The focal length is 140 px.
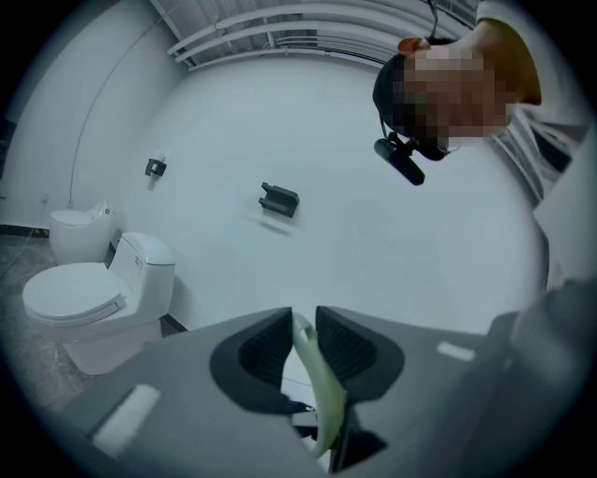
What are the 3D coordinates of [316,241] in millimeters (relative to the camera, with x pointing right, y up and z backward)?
(74, -12, -666)

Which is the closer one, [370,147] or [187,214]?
[370,147]

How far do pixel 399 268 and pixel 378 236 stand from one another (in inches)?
7.92

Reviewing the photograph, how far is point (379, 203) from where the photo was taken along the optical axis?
0.647 m

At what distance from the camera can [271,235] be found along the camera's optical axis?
0.689 meters

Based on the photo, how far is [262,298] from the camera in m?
0.674

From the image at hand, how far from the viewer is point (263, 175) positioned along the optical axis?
2.336 ft

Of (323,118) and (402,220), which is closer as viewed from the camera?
(402,220)

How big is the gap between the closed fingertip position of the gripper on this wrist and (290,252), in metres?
0.568

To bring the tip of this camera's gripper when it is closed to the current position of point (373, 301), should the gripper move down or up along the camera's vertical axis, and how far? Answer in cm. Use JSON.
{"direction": "down", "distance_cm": 25.7}

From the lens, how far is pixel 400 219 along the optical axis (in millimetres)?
631

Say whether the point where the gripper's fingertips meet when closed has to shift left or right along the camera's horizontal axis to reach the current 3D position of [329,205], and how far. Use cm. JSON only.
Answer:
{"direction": "right", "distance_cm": 13.2}

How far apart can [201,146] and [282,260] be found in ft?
3.273

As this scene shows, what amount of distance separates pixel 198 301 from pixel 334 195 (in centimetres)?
100.2

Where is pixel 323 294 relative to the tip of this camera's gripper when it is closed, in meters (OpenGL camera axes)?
(0.099, -0.216, -0.537)

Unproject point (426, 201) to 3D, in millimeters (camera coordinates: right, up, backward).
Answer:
(707, 213, -620)

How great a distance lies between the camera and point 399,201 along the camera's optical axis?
2.088ft

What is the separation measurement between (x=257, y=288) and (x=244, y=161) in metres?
0.714

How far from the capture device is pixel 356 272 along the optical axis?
0.638 meters

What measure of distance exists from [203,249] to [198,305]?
1.183ft

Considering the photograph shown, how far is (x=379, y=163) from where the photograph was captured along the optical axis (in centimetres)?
65.8

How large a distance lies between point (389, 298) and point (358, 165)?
0.709 metres

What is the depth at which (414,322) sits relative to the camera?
581 millimetres

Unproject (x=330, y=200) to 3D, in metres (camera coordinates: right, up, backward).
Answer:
(0.146, 0.192, -0.671)

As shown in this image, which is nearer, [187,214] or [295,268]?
[295,268]
